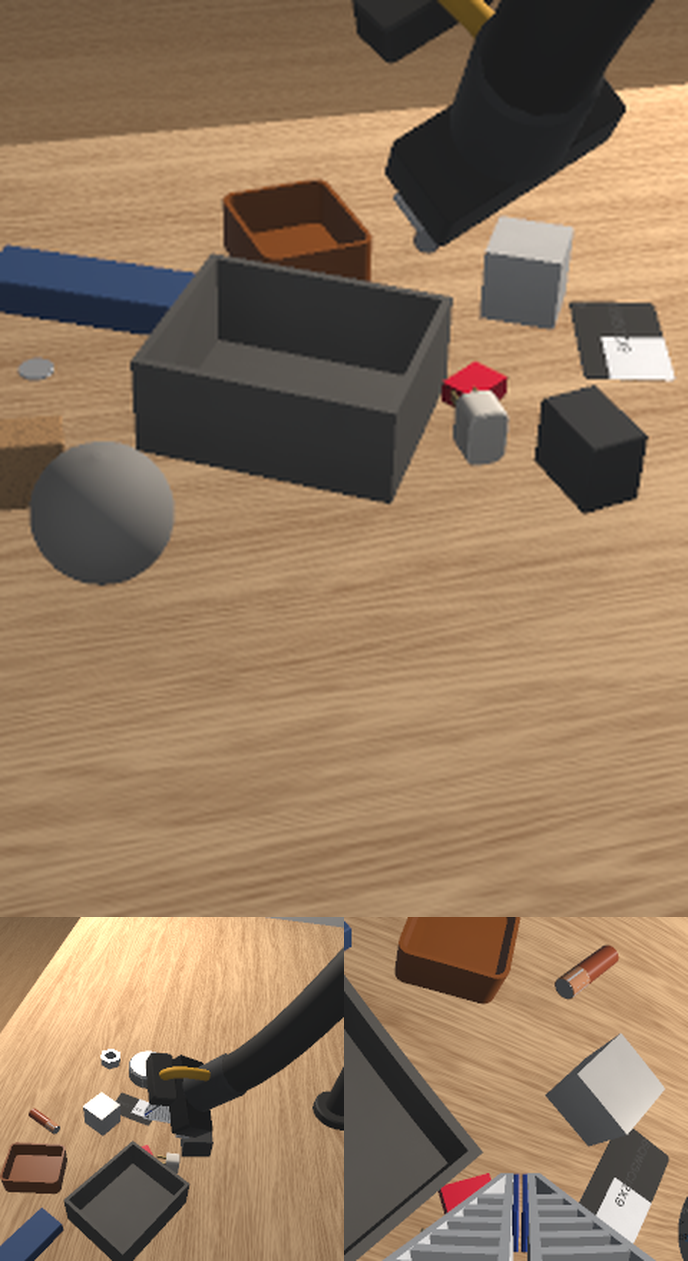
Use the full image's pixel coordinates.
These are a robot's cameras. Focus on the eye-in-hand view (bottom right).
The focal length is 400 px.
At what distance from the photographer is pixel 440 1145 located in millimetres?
218

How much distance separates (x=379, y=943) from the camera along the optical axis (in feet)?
0.853

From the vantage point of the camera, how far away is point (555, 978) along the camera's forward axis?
302 mm

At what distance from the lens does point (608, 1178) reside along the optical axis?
0.268 metres

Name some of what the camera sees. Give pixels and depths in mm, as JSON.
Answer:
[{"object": "battery", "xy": [585, 972], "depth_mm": 290}, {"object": "card", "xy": [626, 1182], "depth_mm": 272}, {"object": "block", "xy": [606, 1093], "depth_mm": 231}, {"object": "tray", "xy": [459, 934], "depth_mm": 281}]

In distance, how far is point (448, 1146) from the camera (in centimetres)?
20.7

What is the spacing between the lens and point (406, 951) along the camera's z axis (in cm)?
22.7

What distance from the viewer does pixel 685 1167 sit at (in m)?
0.295

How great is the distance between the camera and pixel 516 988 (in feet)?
0.940
